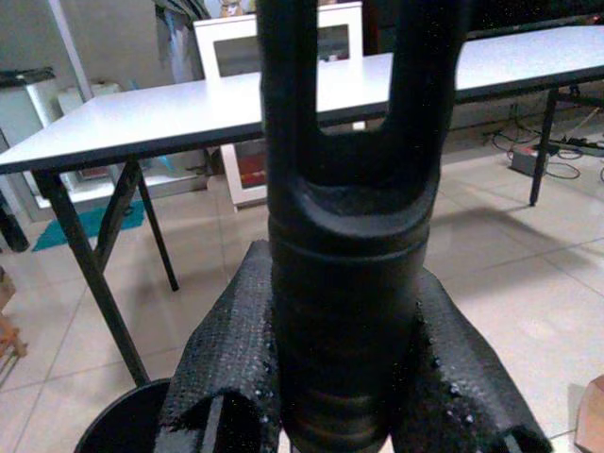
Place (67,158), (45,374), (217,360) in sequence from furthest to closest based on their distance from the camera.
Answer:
(45,374)
(67,158)
(217,360)

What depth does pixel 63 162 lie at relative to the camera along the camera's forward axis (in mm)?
575

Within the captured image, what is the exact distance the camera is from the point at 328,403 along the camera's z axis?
6.5 cm

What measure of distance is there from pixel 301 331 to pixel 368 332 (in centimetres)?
1.0

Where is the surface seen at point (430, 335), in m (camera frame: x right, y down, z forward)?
(0.021, 0.019, 0.063)

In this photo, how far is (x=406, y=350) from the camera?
0.214 ft

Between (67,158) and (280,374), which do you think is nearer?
(280,374)

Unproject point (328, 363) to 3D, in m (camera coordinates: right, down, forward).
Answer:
(0.005, 0.023, 0.061)

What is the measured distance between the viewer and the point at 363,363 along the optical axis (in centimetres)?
6.1

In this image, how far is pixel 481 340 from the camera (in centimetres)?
6.4

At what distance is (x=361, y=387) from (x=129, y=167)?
78.4cm

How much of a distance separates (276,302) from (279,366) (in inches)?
0.46

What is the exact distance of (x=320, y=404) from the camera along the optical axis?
66 mm

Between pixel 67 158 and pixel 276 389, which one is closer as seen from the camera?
pixel 276 389

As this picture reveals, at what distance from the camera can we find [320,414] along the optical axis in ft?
0.219

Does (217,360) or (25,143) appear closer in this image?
(217,360)

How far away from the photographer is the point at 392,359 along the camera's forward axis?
63 mm

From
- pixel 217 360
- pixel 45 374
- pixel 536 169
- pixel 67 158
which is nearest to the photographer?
pixel 217 360

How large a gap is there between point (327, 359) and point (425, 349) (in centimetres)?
1.6

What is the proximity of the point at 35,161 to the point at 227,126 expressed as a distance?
0.941ft

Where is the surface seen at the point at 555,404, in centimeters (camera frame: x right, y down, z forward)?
(57.0, 40.6, 85.3)

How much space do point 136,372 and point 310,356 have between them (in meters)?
0.858

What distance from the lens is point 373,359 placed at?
6.1 cm
